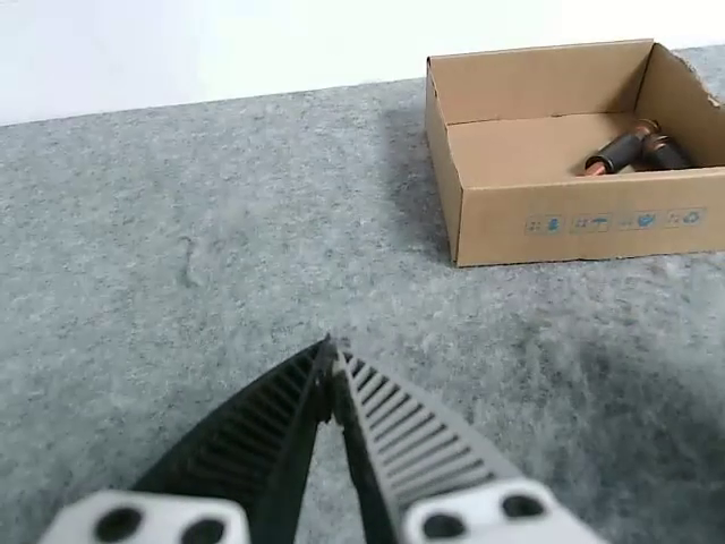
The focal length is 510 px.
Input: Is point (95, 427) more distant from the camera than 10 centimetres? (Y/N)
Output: Y
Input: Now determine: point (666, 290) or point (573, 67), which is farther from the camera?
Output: point (573, 67)
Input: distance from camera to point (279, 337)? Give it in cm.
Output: 24.8 centimetres
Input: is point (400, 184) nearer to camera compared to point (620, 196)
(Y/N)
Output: N
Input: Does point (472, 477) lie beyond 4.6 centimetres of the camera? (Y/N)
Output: Y
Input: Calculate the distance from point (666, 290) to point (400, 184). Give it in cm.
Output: 16.1 centimetres
